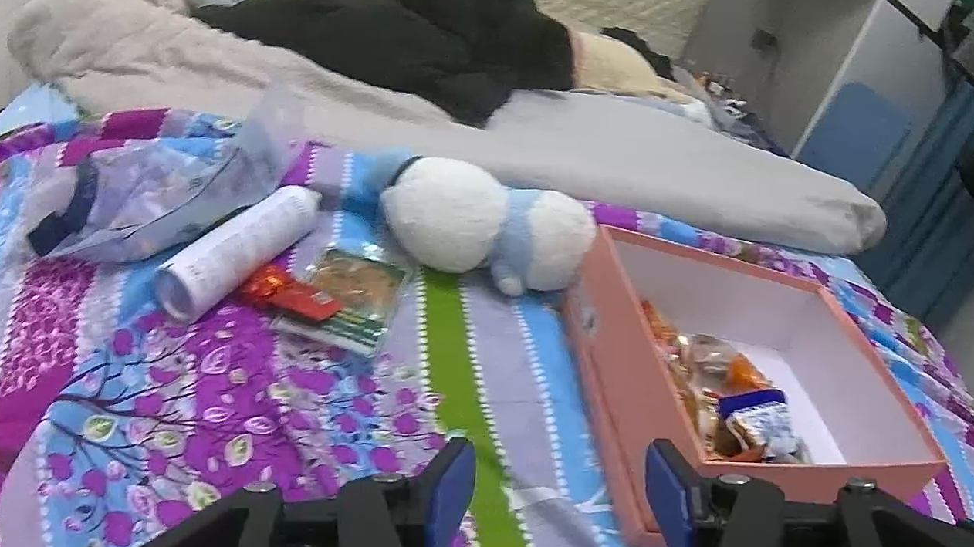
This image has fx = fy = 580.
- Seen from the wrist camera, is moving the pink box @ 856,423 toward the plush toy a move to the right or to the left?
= left
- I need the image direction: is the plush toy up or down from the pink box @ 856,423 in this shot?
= up
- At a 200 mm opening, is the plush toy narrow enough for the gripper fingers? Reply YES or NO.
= YES.
